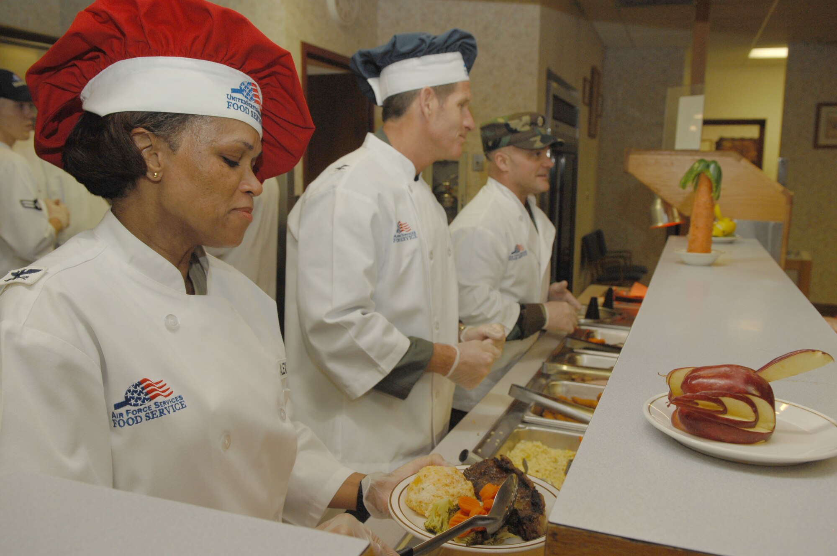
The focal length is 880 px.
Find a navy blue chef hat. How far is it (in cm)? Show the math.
Pixel: (414, 63)
Edges: (357, 75), (474, 48)
Size in pixels = √((474 − 357)² + (75 − 48)²) = 120 px
Real size ≈ 30.4 cm
Distance = focal length × real size / size in pixels = 880 × 30.4 / 120 = 222.9 cm
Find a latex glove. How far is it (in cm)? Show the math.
Pixel: (390, 481)
Edges: (363, 504), (437, 454)
Size in pixels = √((437 − 363)² + (504 − 454)²) = 89 px
Real size ≈ 16.2 cm
Distance = focal length × real size / size in pixels = 880 × 16.2 / 89 = 160.2 cm
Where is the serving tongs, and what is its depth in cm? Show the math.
Pixel: (551, 403)
Edges: (509, 388), (591, 417)
Size in pixels = √((591 − 509)² + (417 − 388)²) = 87 px
Real size ≈ 20.1 cm
Distance = focal length × real size / size in pixels = 880 × 20.1 / 87 = 203.3 cm
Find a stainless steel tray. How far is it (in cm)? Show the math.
Pixel: (528, 434)
Edges: (473, 448), (582, 433)
Size in pixels = √((582 − 473)² + (448 − 433)²) = 110 px
Real size ≈ 25.0 cm
Distance = focal length × real size / size in pixels = 880 × 25.0 / 110 = 200.0 cm
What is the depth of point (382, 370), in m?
2.00
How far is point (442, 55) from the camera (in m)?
2.23
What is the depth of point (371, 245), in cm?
200.8
